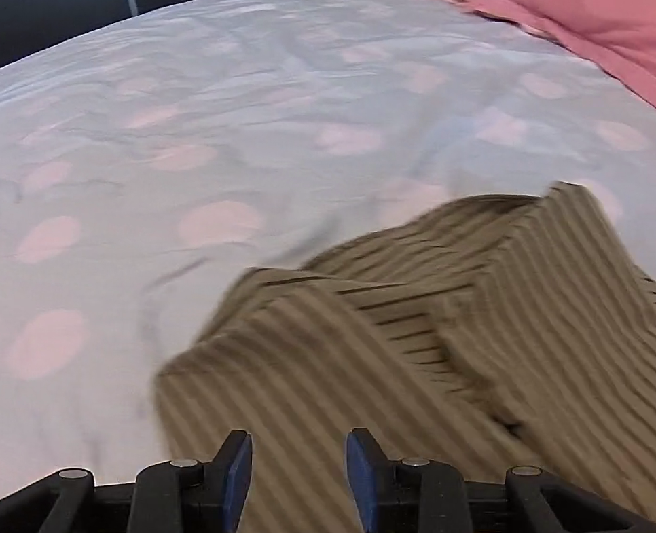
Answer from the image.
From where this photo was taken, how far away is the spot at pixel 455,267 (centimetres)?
The depth is 33.2 centimetres.

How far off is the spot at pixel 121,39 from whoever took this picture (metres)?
It's roughly 0.959 metres from the lens.

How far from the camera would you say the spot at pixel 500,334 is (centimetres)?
Looks like 28.5 centimetres.

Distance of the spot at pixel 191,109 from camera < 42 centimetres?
No.

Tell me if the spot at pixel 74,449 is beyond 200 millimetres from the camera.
Yes.

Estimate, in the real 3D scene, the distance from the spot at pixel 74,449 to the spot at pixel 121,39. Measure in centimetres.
approx 96.0 centimetres

